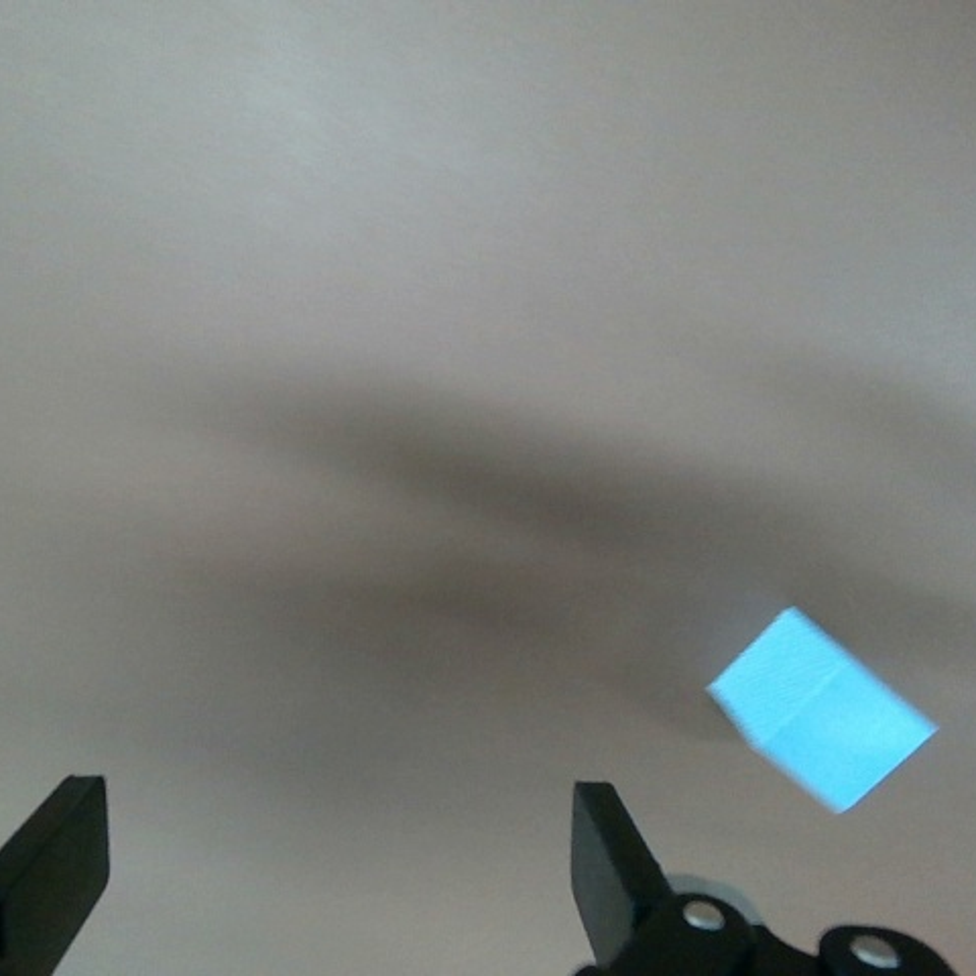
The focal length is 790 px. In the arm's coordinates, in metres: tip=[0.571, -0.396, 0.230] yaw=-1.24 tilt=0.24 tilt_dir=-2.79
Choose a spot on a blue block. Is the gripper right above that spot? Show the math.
Blue block: at (808, 706)
Going straight down, the gripper lands at: (368, 468)
Error right in the image ≈ 0.204 m
Error up in the image ≈ -0.101 m
Image right, in the arm's axes = (cos(yaw), sin(yaw)) = (cos(-1.24), sin(-1.24)) = (0.325, -0.946)
Image up, in the arm's axes = (-sin(yaw), cos(yaw)) = (0.946, 0.325)
Move = error right × image right + error up × image up = 0.204 × (0.325, -0.946) + (-0.101) × (0.946, 0.325) = (-0.029, -0.226) m
New position = tip + move = (0.571, -0.396) + (-0.029, -0.226) = (0.542, -0.622) m
Length of the move = √((-0.029)² + (-0.226)²) = 0.228 m
Lined up (within 0.02 m)? 0.228 ≥ 0.02, so no
